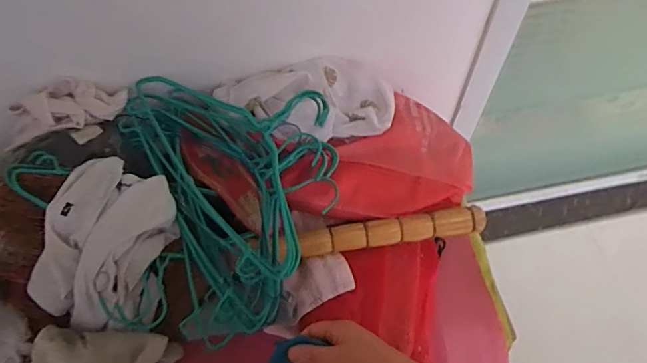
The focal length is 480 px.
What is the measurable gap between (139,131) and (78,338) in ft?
1.019

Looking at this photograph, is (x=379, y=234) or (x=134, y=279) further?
(x=379, y=234)

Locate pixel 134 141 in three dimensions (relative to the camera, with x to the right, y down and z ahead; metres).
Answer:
(-0.292, -0.062, 0.748)

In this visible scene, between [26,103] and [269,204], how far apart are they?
41.1cm

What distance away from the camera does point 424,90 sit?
96.1 centimetres

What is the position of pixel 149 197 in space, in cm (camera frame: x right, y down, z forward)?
(-24.1, 2.2, 66.9)

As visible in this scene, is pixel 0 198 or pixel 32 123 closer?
pixel 0 198

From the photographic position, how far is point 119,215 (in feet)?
2.146

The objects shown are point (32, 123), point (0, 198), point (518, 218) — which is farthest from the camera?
point (518, 218)

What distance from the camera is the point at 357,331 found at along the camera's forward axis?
0.496 meters

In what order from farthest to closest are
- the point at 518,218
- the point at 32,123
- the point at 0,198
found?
the point at 518,218 > the point at 32,123 > the point at 0,198

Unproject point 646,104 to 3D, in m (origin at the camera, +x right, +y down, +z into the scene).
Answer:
(0.939, -0.223, 1.405)

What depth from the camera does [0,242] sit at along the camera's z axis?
2.159ft

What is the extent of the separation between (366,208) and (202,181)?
0.268 m

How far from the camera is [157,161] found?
29.18 inches

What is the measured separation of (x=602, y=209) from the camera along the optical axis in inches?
75.42

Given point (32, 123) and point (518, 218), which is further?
point (518, 218)

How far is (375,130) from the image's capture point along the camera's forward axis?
0.781 metres

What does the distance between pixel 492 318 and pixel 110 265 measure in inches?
23.64

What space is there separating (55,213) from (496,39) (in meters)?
0.753

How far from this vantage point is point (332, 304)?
71.2cm

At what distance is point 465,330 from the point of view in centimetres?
81.4

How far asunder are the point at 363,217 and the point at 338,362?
0.311 metres
